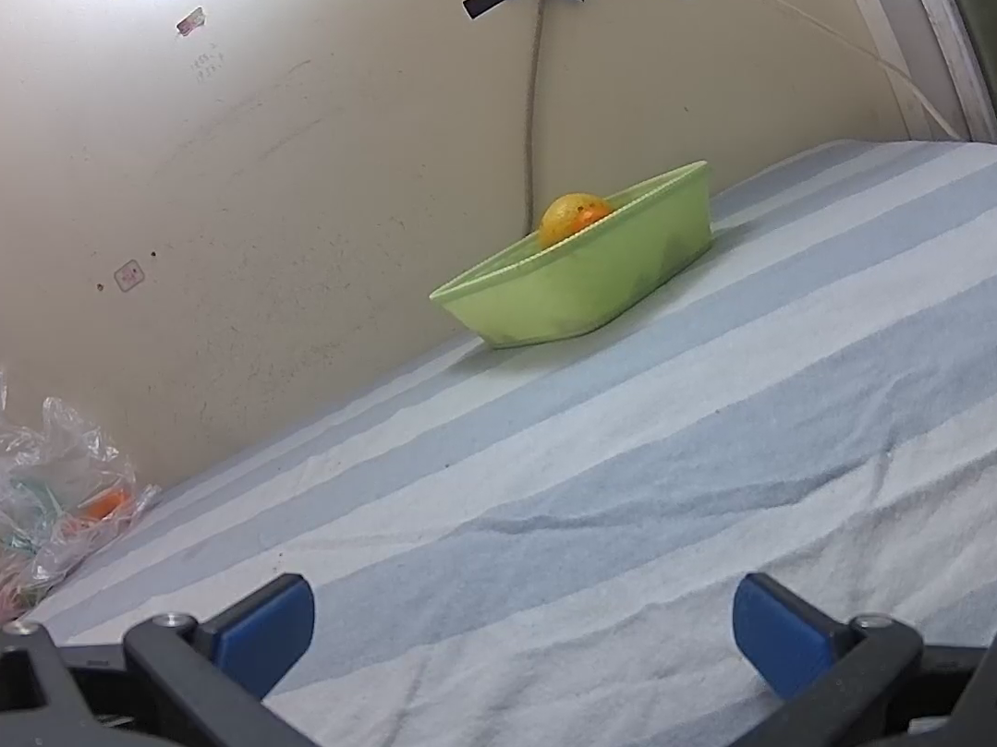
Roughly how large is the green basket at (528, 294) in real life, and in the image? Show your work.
Real size ≈ 17.6 cm
Opposite edges: (468, 326), (709, 211)
Size in the image = √((709 - 468)² + (326 - 211)²) = 267 px
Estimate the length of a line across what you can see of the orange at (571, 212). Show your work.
Real size ≈ 5.2 cm
Opposite edges: (537, 232), (598, 197)
Size in the image = √((598 - 537)² + (232 - 197)²) = 70 px
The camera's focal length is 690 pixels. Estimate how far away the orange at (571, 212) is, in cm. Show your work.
Depth = focal length · real size / size in the image = 690 · 5.2 / 70 = 51.3 cm
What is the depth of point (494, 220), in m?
0.584
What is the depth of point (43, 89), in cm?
50.7
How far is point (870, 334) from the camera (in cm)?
23.1
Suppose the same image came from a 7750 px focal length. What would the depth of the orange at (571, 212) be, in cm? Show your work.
Depth = focal length · real size / size in the image = 7750 · 5.2 / 70 = 575.7 cm
